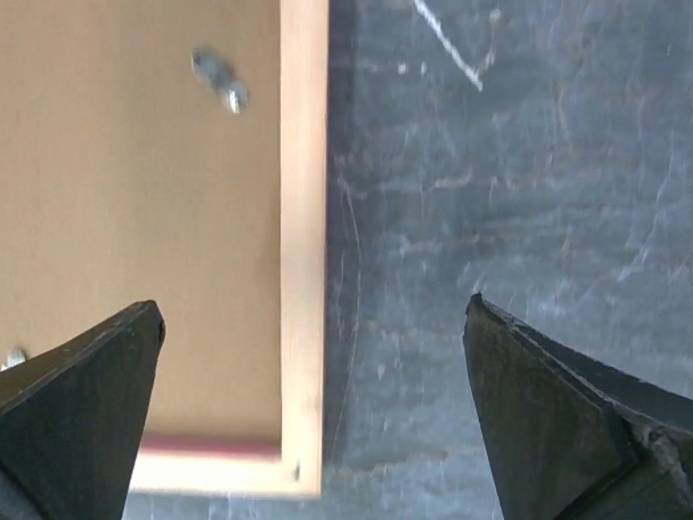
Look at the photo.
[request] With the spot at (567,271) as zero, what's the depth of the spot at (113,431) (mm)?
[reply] -100
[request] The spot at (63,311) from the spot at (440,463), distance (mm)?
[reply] 160
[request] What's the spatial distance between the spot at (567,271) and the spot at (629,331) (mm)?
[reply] 34
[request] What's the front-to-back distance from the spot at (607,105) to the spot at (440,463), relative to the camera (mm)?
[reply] 32
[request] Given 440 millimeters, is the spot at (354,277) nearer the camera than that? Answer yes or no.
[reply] yes
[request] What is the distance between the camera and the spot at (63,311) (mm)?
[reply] 217
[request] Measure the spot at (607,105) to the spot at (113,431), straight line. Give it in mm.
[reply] 184
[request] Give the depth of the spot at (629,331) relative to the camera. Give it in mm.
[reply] 219
